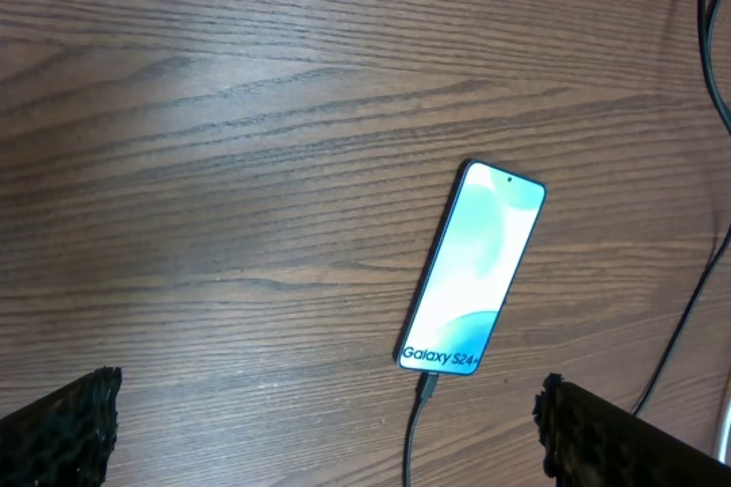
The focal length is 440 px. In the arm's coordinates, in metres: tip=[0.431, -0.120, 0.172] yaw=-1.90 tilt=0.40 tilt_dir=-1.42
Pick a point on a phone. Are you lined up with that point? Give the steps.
Phone: pixel (496, 198)
Going straight down, the gripper lands at: (227, 222)
Gap right in the picture ~ 0.183 m
Gap up in the picture ~ 0.008 m
Picture right, in the arm's axes = (cos(yaw), sin(yaw)) = (cos(-1.90), sin(-1.90)) = (-0.323, -0.946)
Picture up, in the arm's axes = (-sin(yaw), cos(yaw)) = (0.946, -0.323)
Move = gap right * picture right + gap up * picture up = 0.183 * (-0.323, -0.946) + 0.008 * (0.946, -0.323) = (-0.052, -0.176) m
Target = tip + move = (0.431, -0.120) + (-0.052, -0.176) = (0.379, -0.296) m
Distance to move = sqrt((-0.052)**2 + (-0.176)**2) = 0.184 m
Lined up (within 0.02 m)? 0.184 >= 0.02, so no
